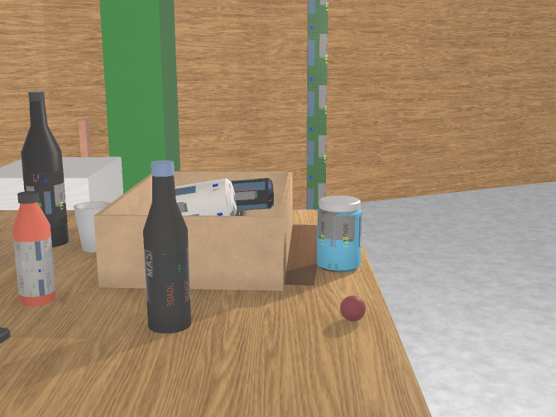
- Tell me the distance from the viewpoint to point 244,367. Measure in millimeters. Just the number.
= 795
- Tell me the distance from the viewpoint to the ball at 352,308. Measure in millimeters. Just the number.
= 913
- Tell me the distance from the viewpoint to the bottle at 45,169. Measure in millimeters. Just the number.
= 1254
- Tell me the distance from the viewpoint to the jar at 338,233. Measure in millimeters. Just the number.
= 1109
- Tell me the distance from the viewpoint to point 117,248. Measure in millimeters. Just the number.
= 1045
